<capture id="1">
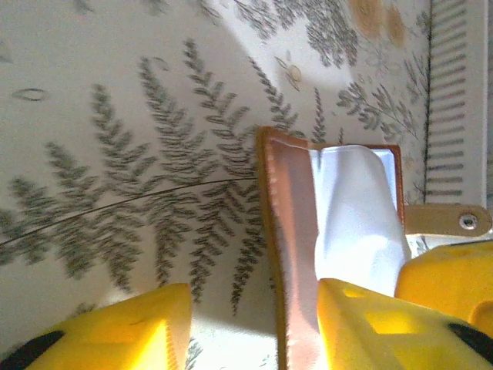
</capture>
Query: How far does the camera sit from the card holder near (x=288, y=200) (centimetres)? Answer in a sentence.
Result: I'd estimate 10.5cm.
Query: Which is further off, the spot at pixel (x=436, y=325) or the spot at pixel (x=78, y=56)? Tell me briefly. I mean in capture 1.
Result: The spot at pixel (x=78, y=56), I'd say.
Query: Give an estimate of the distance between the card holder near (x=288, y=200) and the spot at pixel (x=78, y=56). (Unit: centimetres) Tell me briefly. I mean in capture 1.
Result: Around 7.8cm, point to point.
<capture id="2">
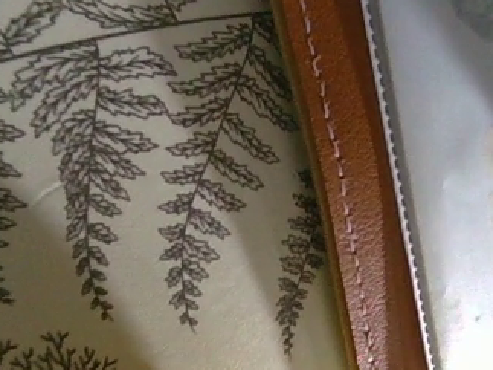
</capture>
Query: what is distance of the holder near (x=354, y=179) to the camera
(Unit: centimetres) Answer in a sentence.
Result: I'd say 9.0cm.
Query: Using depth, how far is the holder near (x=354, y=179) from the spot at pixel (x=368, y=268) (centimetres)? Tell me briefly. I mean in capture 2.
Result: Estimated: 1.5cm.
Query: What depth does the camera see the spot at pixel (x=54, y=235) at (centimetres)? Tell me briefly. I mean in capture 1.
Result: Around 7.9cm.
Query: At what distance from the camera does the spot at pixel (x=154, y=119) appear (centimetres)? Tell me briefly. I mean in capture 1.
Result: 9.7cm.
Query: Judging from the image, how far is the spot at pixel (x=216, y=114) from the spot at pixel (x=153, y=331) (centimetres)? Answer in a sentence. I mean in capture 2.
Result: It's about 3.2cm.
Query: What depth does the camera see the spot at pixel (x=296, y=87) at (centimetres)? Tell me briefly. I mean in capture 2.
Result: Around 8.8cm.
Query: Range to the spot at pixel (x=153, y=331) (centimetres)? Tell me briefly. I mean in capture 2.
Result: 8.4cm or so.
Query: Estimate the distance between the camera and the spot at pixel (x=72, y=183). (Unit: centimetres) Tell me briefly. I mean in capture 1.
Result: Roughly 8.2cm.
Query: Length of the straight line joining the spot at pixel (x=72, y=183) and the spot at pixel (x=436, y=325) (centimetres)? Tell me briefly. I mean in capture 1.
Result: Straight line: 9.5cm.
